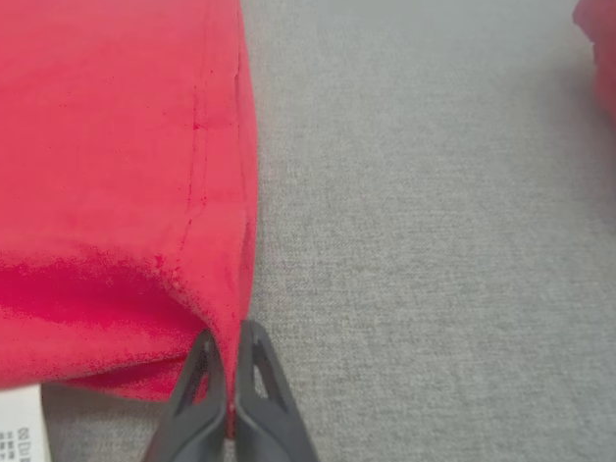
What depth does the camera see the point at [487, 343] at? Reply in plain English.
Looks like 5.4 inches.
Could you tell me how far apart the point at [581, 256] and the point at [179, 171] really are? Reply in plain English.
My estimate is 5.1 inches.
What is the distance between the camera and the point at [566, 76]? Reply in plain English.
Depth: 9.9 inches.
